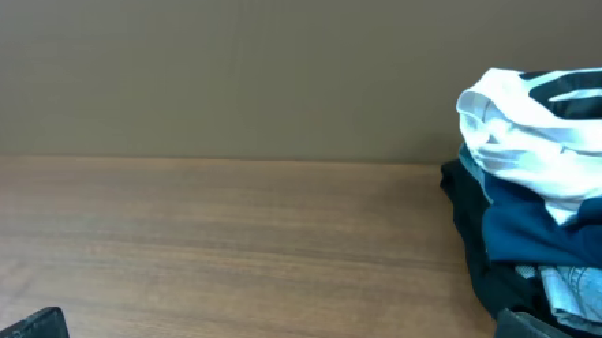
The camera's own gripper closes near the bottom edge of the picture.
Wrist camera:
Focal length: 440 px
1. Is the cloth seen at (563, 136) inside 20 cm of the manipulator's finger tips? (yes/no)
No
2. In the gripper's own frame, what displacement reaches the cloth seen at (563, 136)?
Right: 21.0 cm, then down: 4.8 cm, then forward: 25.1 cm
